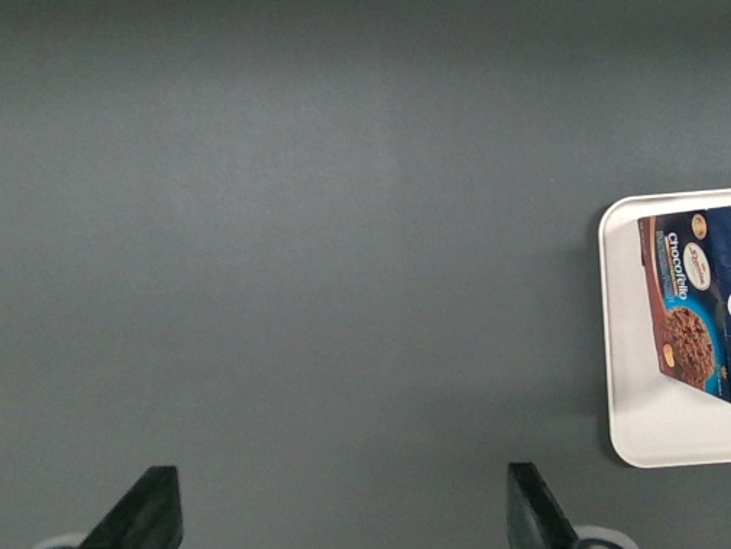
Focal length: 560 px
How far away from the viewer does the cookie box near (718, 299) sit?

The cookie box near (718, 299) sits about 34.9 cm away.

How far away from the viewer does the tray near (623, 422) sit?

The tray near (623, 422) sits about 48.4 cm away.

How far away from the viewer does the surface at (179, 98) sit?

The surface at (179, 98) sits about 49.0 cm away.

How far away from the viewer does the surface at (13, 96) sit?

The surface at (13, 96) sits about 49.2 cm away.

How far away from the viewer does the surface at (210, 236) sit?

The surface at (210, 236) sits about 50.1 cm away.

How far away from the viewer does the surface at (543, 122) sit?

The surface at (543, 122) sits about 48.3 cm away.

